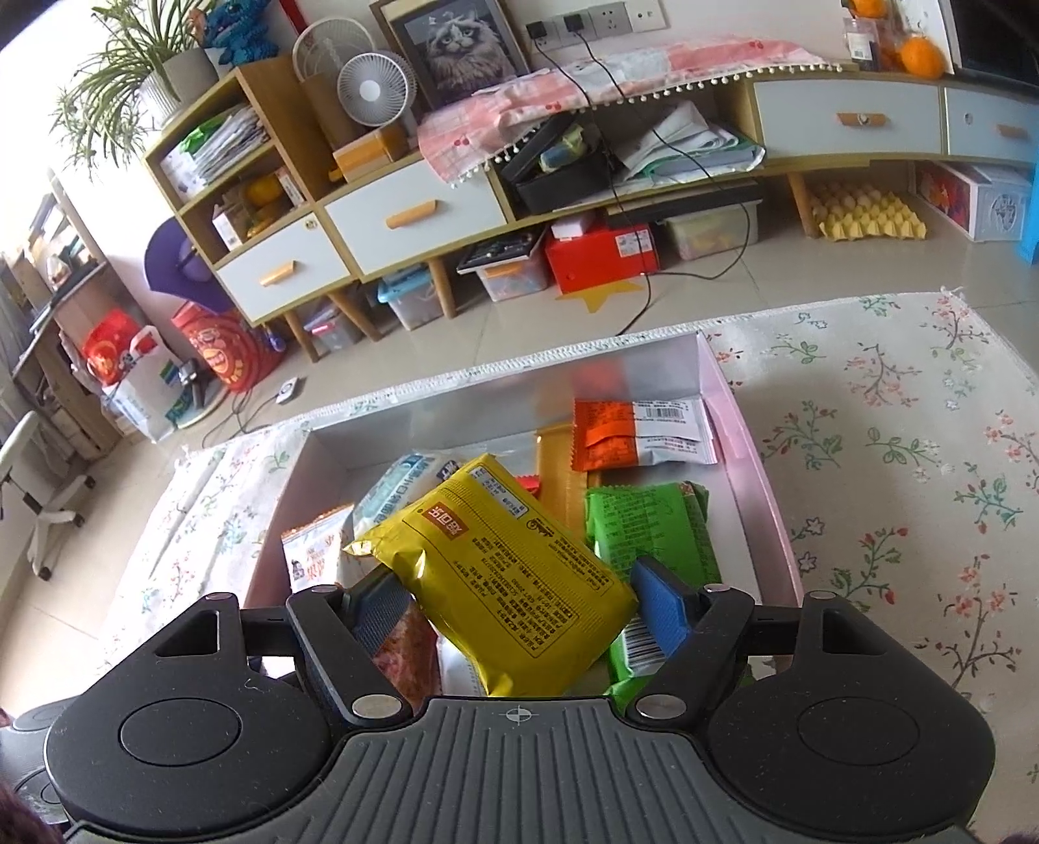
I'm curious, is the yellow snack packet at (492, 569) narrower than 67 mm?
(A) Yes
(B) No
A
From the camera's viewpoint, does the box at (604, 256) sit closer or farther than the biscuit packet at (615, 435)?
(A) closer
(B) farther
B
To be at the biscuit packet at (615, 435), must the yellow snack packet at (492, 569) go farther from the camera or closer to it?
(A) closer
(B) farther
B
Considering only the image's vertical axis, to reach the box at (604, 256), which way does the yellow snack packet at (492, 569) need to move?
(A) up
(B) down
A
